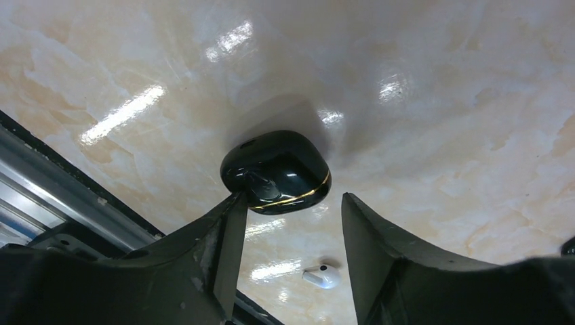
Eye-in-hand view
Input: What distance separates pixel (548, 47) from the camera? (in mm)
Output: Roughly 110 millimetres from the viewpoint.
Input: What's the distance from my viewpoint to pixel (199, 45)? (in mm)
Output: Approximately 123 millimetres.
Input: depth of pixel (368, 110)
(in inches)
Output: About 5 inches from the camera.
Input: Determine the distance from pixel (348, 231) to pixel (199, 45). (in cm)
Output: 10 centimetres or so.
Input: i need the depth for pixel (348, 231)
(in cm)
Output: Roughly 13 centimetres from the viewpoint.
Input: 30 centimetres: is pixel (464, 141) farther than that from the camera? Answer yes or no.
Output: No.
